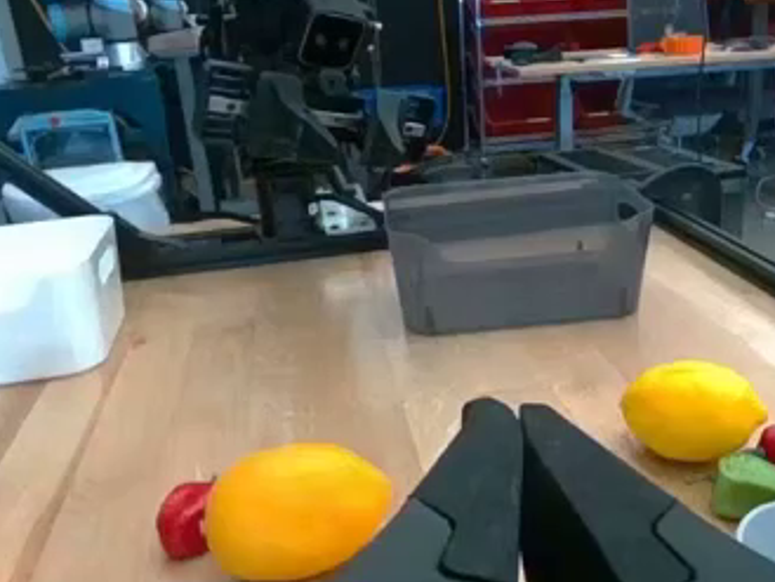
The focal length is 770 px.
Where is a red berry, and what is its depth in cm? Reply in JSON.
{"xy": [182, 510], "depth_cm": 35.2}
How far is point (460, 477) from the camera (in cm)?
8.0
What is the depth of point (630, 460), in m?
0.403
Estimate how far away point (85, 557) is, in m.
0.356
